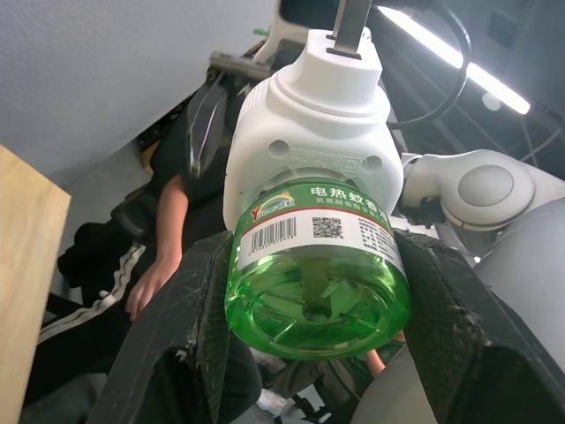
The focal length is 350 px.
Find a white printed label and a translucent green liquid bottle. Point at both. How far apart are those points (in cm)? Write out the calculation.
White printed label: pixel (311, 227), depth: about 7.2 cm
Translucent green liquid bottle: pixel (319, 287), depth: about 7.6 cm
Difference in the image plane: about 1.3 cm
Depth difference = 7.6 - 7.2 = 0.4 cm
Total distance = sqrt(difference in the image plane^2 + depth difference^2) = sqrt(1.3^2 + 0.4^2) = 1.4 cm
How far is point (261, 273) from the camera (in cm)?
7.3
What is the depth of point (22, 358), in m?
0.270
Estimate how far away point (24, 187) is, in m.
0.389
